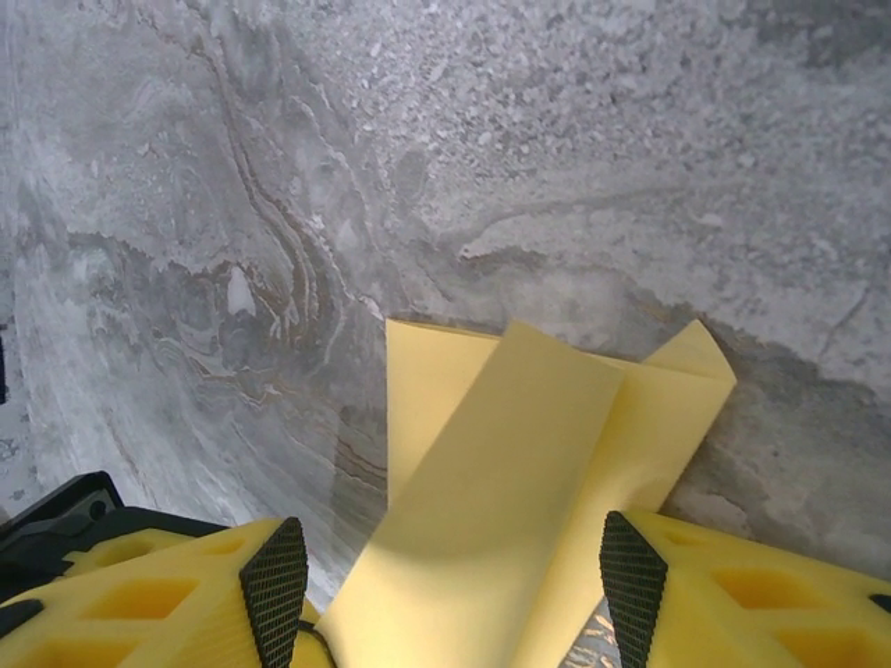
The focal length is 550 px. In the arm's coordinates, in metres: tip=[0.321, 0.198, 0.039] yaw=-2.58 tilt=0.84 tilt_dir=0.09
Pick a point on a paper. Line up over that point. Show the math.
Paper: pixel (666, 404)
Where the gripper would land: (513, 511)
Error right in the picture ≈ 0.026 m
Error up in the picture ≈ 0.024 m
Picture right, in the arm's axes = (cos(yaw), sin(yaw)) = (cos(-2.58), sin(-2.58)) = (-0.846, -0.533)
Picture up, in the arm's axes = (-sin(yaw), cos(yaw)) = (0.533, -0.846)
Move = error right × picture right + error up × picture up = 0.026 × (-0.846, -0.533) + 0.024 × (0.533, -0.846) = (-0.009, -0.034) m
Goal = tip + move = (0.321, 0.198) + (-0.009, -0.034) = (0.312, 0.164) m
Distance to move = √((-0.009)² + (-0.034)²) = 0.035 m
Lined up to begin with (within 0.02 m)? 0.035 ≥ 0.02, so no
